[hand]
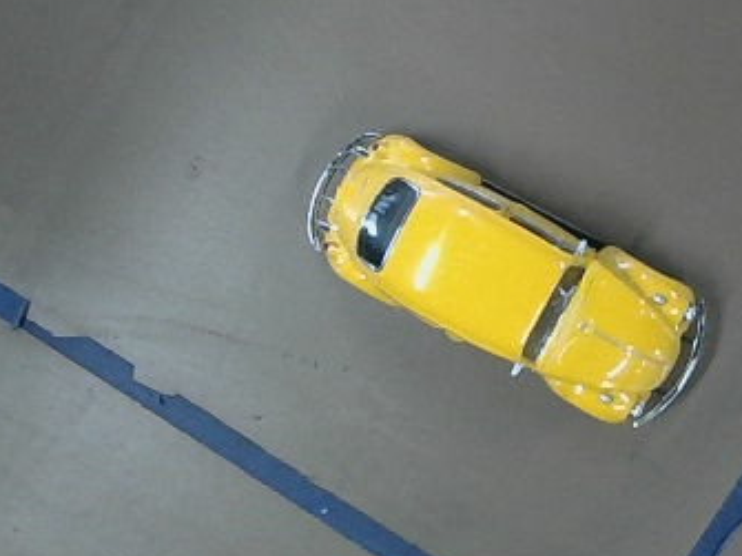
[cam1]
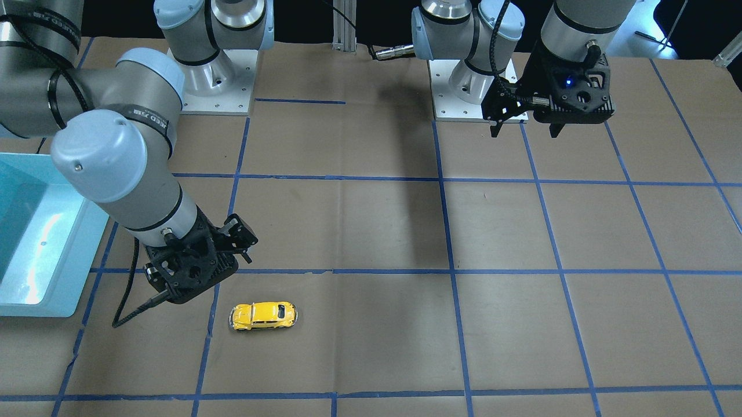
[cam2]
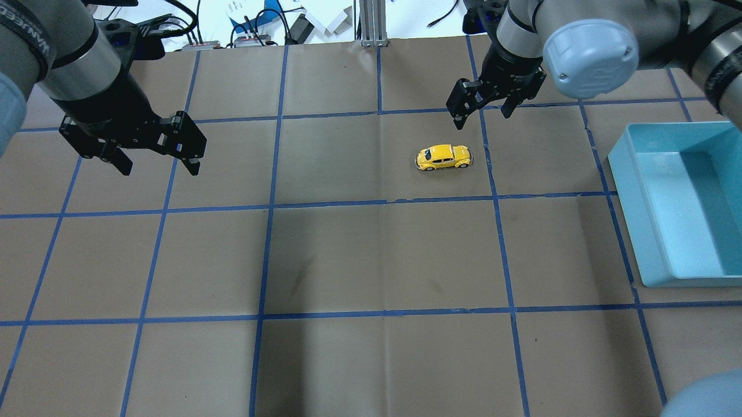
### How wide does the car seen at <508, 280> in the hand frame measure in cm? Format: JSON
{"result_cm": 4}

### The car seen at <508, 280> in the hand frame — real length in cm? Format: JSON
{"result_cm": 13}

